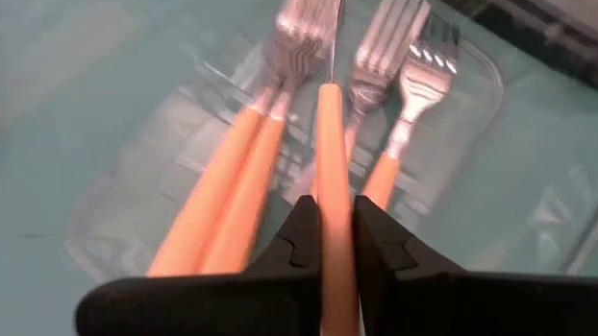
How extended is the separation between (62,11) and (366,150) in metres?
0.186

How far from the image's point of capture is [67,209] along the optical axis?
0.156 metres

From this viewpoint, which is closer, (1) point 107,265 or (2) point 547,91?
(1) point 107,265

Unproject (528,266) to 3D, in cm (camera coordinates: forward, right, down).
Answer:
(14.8, 11.1, 4.8)

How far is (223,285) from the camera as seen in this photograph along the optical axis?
35 millimetres

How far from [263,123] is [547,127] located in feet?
0.505

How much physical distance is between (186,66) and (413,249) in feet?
0.502

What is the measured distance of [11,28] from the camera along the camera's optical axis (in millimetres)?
171

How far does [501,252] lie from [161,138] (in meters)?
0.181

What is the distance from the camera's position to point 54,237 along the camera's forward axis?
154mm

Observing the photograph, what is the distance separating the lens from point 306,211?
9.3 centimetres

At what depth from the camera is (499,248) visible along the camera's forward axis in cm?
15.1

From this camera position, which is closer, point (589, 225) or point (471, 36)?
point (589, 225)

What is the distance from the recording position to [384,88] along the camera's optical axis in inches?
6.38

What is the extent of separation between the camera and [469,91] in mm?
168

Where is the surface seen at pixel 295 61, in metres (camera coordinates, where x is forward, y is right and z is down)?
(0.159, -0.002, -0.055)

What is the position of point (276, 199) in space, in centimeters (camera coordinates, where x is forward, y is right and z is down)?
(15.2, -1.1, 1.5)

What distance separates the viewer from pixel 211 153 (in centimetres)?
16.0

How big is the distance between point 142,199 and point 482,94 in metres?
0.188

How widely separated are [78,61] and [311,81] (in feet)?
0.422
